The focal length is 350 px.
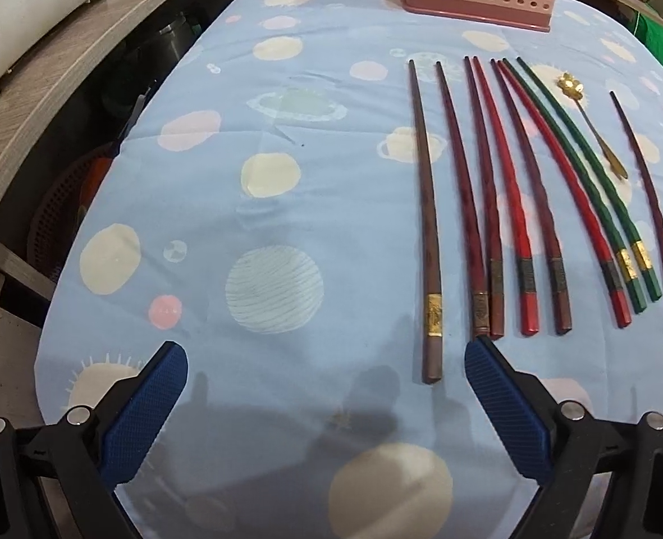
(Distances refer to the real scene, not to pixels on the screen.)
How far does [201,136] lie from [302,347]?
16.1cm

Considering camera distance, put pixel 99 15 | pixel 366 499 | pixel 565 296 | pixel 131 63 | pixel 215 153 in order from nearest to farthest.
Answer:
pixel 366 499, pixel 565 296, pixel 215 153, pixel 99 15, pixel 131 63

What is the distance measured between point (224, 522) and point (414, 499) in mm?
82

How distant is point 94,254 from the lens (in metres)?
0.178

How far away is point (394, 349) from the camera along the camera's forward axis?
14.9 cm

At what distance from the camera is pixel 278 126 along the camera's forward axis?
0.213 meters

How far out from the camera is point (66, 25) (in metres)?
0.237

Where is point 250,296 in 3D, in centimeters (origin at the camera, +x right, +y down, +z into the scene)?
(-3.9, 1.3, 16.3)

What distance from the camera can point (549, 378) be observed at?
13.6 cm

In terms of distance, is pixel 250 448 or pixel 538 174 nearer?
pixel 250 448

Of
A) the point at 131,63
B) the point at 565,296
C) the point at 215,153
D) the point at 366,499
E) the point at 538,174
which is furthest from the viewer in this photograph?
the point at 131,63

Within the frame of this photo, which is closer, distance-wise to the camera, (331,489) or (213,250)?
(331,489)

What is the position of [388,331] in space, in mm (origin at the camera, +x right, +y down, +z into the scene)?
(26, 28, 153)

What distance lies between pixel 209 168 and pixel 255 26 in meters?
0.209

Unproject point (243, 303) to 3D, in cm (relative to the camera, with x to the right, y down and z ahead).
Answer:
(-4.2, 1.7, 16.2)

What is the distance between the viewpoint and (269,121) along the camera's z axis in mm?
216

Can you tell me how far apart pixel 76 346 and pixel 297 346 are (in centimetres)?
12.8

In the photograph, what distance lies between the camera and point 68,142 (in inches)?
19.38

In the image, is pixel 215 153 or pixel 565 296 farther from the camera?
pixel 215 153

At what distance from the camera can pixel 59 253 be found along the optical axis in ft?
1.426

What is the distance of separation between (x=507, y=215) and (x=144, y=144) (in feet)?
0.817

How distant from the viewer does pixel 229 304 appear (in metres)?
0.162
